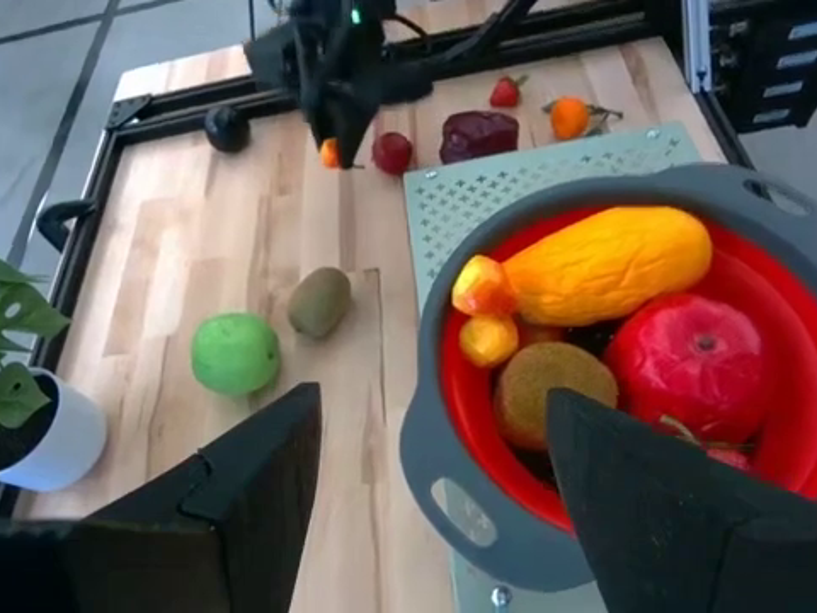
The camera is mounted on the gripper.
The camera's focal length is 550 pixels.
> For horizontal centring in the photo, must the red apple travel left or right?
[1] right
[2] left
[2]
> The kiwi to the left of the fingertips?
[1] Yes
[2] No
[2]
